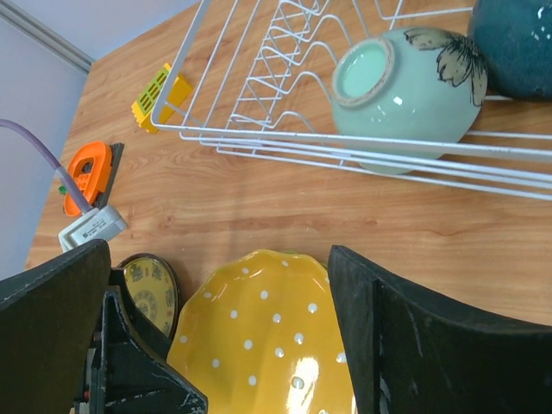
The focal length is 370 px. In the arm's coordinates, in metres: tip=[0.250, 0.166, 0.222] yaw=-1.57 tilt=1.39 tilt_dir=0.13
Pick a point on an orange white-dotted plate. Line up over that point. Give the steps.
Orange white-dotted plate: at (257, 351)
Going straight down, the gripper lands at: (381, 320)
Error right in the picture: about -0.102 m
Error up in the picture: about -0.019 m
Picture right, in the arm's axes = (cos(yaw), sin(yaw)) = (cos(-1.57), sin(-1.57)) = (0.001, -1.000)
Picture up, in the arm's axes = (-sin(yaw), cos(yaw)) = (1.000, 0.001)
Move = error right * picture right + error up * picture up = -0.102 * (0.001, -1.000) + (-0.019) * (1.000, 0.001) = (-0.019, 0.102) m
New position = tip + move = (0.250, 0.166) + (-0.019, 0.102) = (0.231, 0.268) m
Length of the move = sqrt((-0.019)^2 + 0.102^2) = 0.104 m
Already lined up (within 0.02 m)? 0.104 >= 0.02, so no
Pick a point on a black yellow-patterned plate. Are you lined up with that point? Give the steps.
Black yellow-patterned plate: at (150, 275)
Going straight down, the gripper lands at: (381, 320)
Error right in the picture: about -0.272 m
Error up in the picture: about 0.083 m
Picture right, in the arm's axes = (cos(yaw), sin(yaw)) = (cos(-1.57), sin(-1.57)) = (0.001, -1.000)
Picture up, in the arm's axes = (-sin(yaw), cos(yaw)) = (1.000, 0.001)
Move = error right * picture right + error up * picture up = -0.272 * (0.001, -1.000) + 0.083 * (1.000, 0.001) = (0.083, 0.272) m
New position = tip + move = (0.250, 0.166) + (0.083, 0.272) = (0.333, 0.438) m
Length of the move = sqrt(0.083^2 + 0.272^2) = 0.284 m
Lined up (within 0.02 m)? 0.284 >= 0.02, so no
